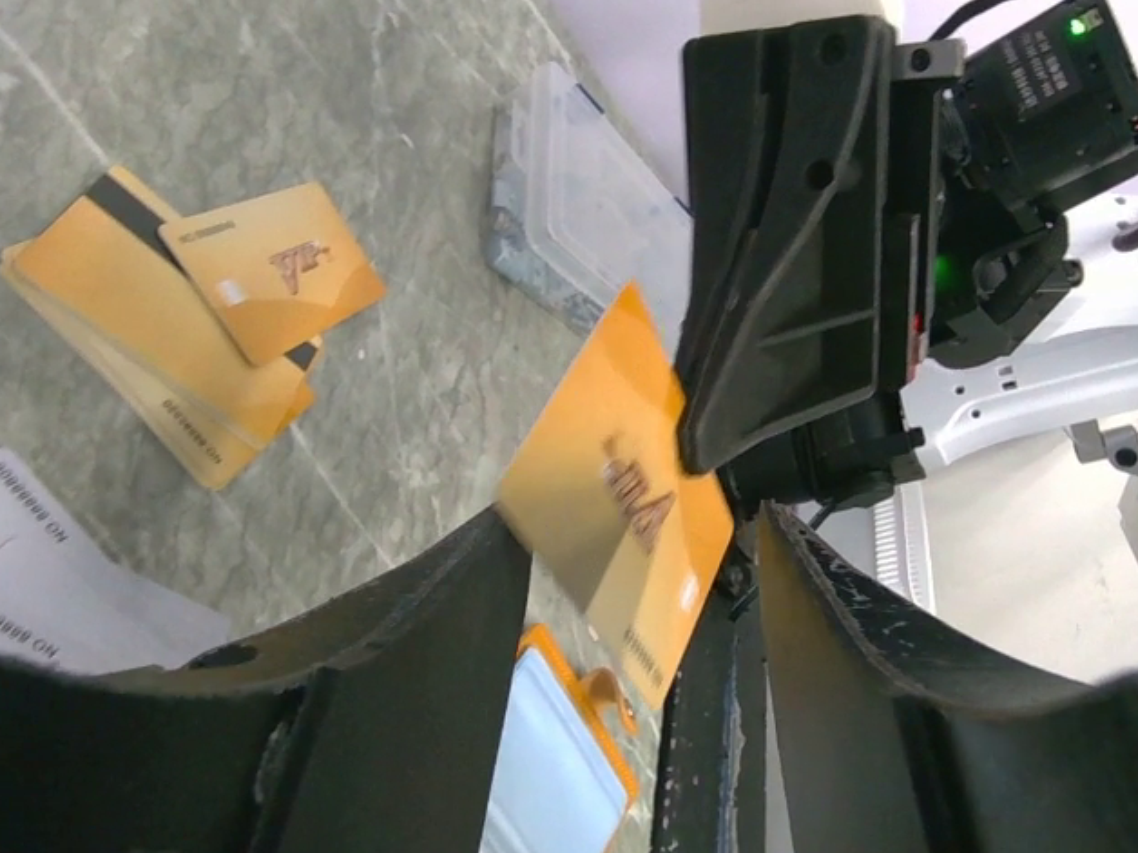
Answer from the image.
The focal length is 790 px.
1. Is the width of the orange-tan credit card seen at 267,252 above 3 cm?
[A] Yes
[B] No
A
